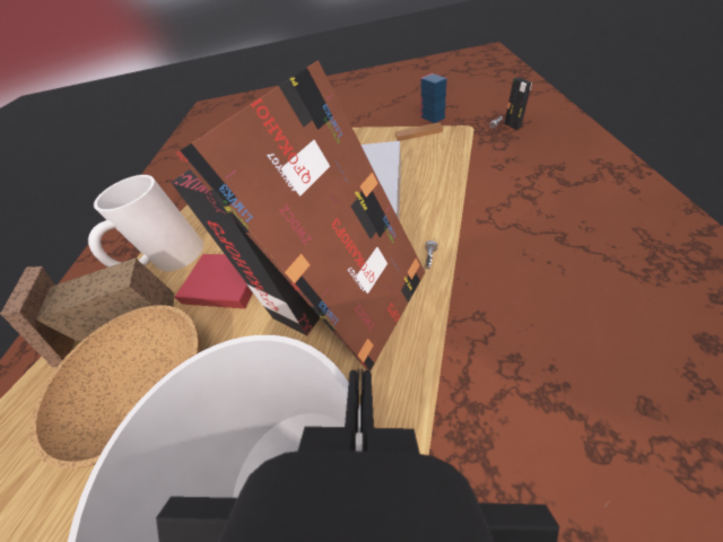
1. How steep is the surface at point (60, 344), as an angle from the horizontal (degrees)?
Roughly 68°.
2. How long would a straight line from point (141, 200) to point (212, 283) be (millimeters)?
Roughly 116 millimetres.
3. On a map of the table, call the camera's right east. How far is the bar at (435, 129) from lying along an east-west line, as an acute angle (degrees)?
Roughly 6°.
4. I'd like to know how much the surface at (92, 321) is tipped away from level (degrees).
Roughly 90°.
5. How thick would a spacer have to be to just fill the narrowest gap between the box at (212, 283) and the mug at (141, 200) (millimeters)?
Roughly 24 millimetres.
